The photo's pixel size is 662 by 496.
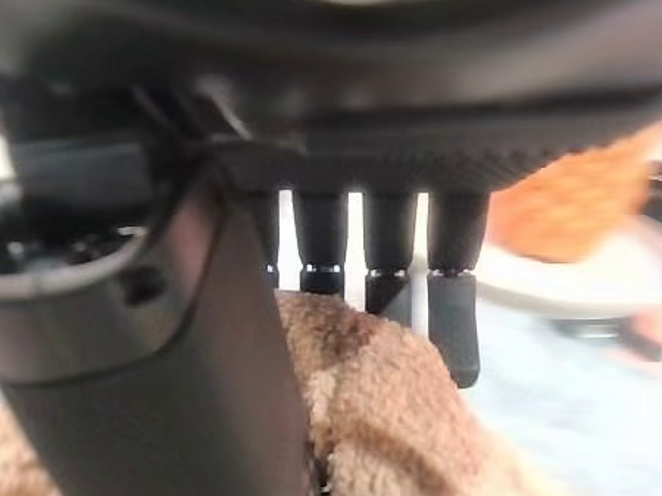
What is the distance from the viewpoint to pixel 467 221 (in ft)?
0.395

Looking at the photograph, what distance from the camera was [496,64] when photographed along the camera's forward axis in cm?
5.0

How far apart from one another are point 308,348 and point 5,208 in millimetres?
58

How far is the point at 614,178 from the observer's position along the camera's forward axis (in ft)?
0.877

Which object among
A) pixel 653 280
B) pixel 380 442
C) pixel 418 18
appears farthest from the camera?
pixel 653 280

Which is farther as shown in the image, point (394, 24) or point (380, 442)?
point (380, 442)

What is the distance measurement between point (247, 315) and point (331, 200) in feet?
0.265

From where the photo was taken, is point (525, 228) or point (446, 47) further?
point (525, 228)

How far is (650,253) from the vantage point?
0.914ft

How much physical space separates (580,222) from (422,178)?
0.228m

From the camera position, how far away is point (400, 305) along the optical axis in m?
0.126

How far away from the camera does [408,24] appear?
46mm

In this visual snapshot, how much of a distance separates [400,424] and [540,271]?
0.229 m

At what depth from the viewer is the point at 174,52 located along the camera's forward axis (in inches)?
1.93

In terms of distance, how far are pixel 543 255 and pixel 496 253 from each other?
0.030 meters

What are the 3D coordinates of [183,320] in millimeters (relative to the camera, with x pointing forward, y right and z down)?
(48, -16, 8)

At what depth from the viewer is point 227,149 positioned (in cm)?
6.4

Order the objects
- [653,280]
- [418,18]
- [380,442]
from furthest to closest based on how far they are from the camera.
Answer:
1. [653,280]
2. [380,442]
3. [418,18]

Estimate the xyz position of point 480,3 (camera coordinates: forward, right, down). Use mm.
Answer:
(45, 14, -23)

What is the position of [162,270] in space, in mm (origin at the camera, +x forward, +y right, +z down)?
(46, -17, 2)

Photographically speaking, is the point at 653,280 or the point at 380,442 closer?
the point at 380,442

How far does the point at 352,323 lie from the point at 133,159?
61mm

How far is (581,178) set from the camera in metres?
0.267
